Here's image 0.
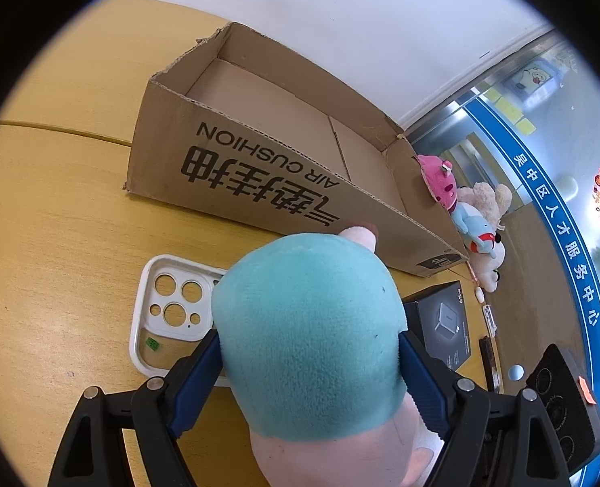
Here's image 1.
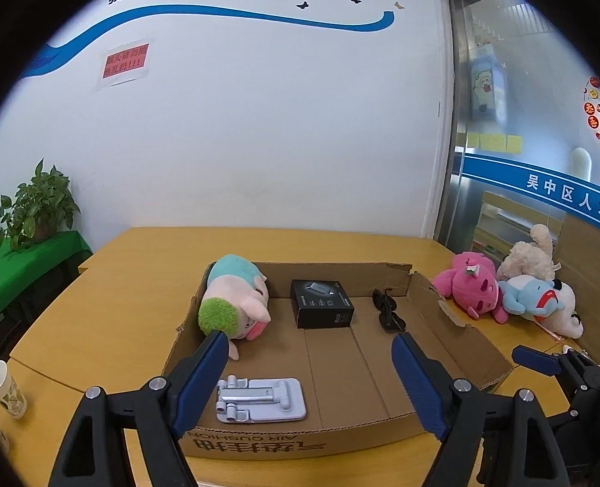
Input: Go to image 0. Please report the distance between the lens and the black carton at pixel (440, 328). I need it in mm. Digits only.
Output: 215
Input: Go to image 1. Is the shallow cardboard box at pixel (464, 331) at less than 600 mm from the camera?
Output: yep
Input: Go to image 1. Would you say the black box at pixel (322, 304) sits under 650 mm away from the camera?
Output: yep
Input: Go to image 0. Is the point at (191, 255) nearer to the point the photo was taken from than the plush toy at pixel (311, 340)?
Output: nope
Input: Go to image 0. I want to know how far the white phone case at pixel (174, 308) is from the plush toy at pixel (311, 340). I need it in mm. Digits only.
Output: 97
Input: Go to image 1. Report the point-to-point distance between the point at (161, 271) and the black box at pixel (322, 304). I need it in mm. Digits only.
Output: 427
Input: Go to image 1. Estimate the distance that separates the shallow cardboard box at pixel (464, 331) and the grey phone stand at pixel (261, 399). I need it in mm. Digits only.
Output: 340
